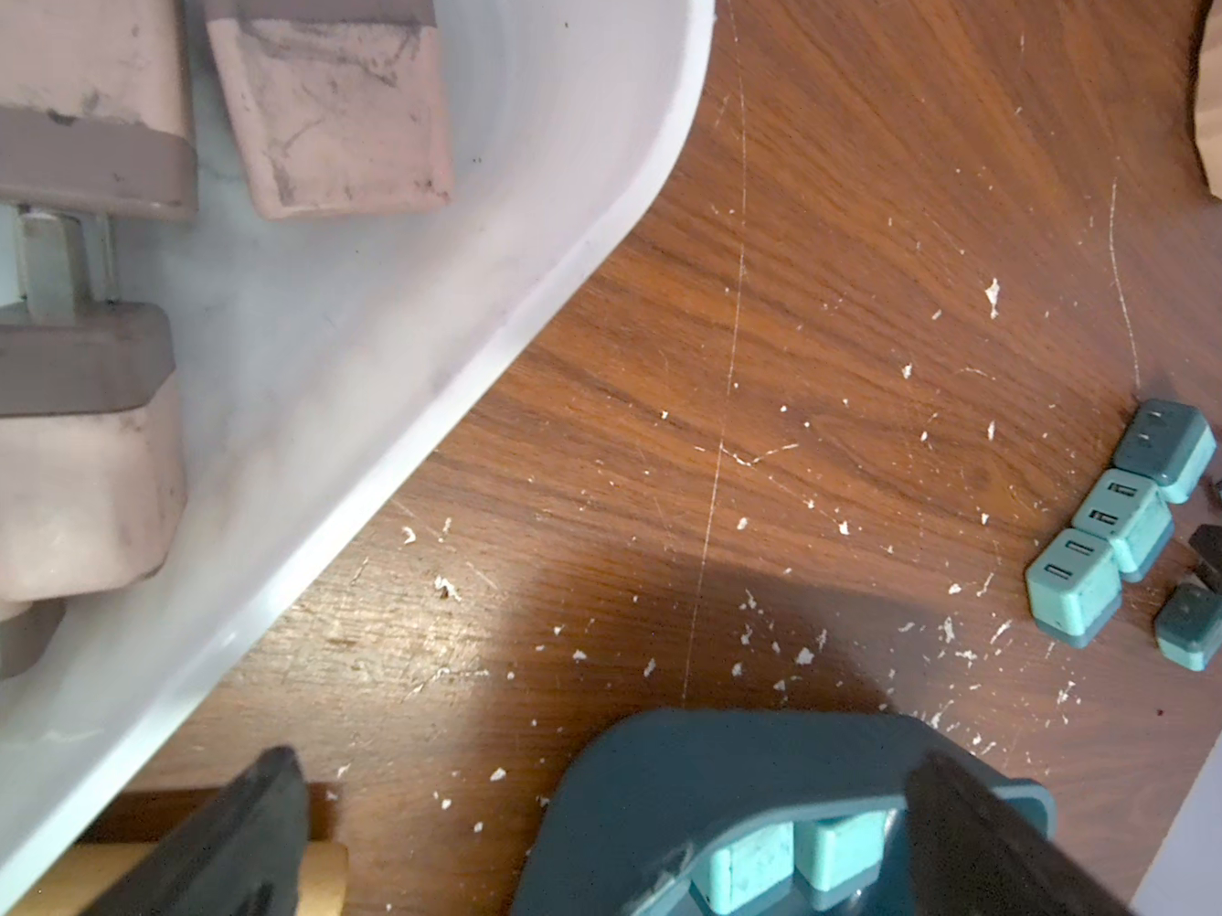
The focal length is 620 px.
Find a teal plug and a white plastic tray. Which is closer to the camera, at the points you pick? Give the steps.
Teal plug: pixel (1069, 579), depth ≈ 32.0 cm
White plastic tray: pixel (345, 327), depth ≈ 15.0 cm
Comparison: 15.0 < 32.0
Answer: white plastic tray
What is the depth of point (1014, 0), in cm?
22.8
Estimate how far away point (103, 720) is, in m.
0.110
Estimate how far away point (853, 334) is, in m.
0.235
